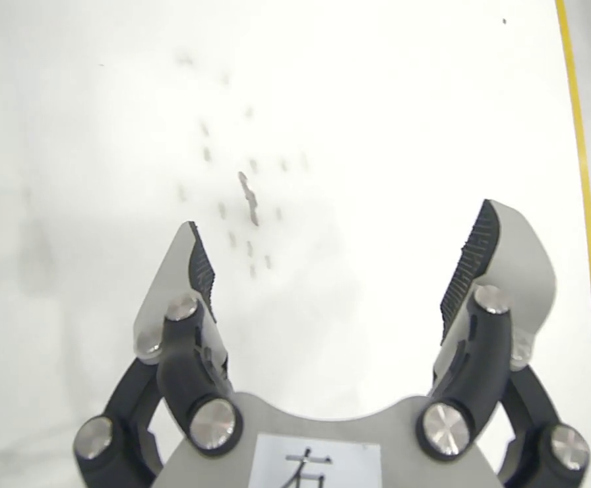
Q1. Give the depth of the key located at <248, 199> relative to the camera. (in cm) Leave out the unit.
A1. 17.5

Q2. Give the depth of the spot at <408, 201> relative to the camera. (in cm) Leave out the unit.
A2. 21.2

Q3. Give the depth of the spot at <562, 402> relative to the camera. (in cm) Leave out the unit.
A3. 29.2

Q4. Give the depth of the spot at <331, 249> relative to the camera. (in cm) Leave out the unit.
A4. 19.5

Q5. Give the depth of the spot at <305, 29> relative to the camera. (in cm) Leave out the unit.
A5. 17.8

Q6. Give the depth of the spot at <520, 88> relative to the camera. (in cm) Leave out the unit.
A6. 24.6

